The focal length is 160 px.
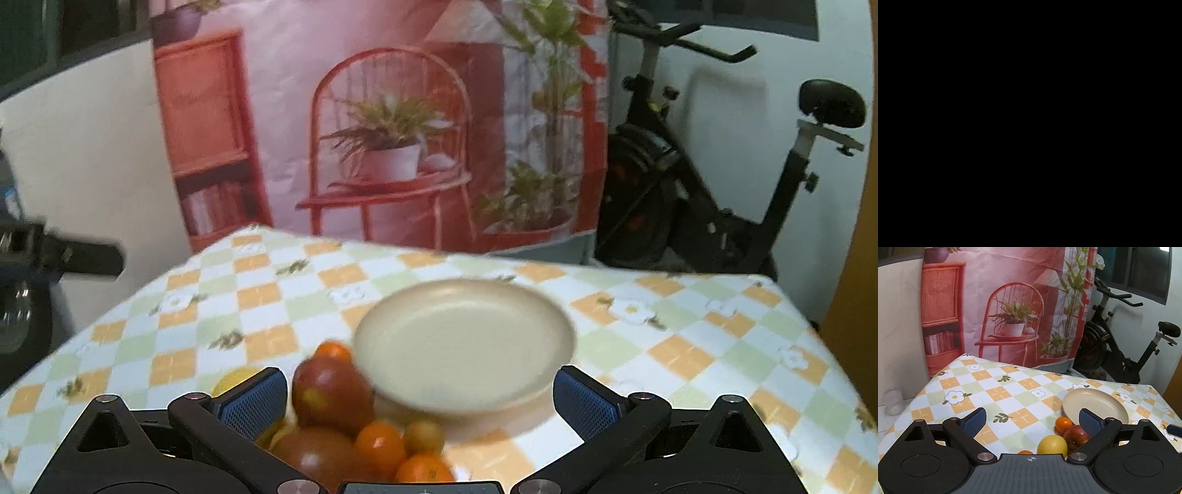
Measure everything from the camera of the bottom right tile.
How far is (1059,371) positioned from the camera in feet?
4.752

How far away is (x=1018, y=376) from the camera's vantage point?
0.533 m

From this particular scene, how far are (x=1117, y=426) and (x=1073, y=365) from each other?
1.563 metres

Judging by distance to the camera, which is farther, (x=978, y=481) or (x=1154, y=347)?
(x=1154, y=347)

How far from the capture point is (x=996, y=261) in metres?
0.665

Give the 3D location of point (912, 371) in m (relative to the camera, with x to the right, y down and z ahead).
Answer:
(-0.839, 0.005, 0.911)

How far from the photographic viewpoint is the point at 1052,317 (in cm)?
109.0

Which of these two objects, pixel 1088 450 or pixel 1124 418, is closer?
pixel 1088 450

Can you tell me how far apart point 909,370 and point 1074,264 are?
1.410 meters

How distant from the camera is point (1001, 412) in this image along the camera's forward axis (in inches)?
14.80

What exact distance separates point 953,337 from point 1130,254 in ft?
6.196

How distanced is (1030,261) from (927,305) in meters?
0.613

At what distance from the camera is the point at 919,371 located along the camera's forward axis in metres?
0.944

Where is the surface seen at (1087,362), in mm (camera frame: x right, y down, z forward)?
(565, -83, 1485)

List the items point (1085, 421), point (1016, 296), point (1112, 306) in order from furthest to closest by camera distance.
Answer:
point (1112, 306)
point (1016, 296)
point (1085, 421)

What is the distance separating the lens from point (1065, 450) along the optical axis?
10.00 inches

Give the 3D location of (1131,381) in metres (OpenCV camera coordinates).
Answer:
(0.866, 0.095, 1.163)

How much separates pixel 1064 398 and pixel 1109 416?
5.66 inches

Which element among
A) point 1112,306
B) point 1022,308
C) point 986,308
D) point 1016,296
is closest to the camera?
point 986,308

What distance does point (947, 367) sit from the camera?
519 millimetres

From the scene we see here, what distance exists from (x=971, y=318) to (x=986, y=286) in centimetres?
18.8

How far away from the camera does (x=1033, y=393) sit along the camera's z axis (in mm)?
465

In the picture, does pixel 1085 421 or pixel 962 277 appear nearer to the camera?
pixel 1085 421
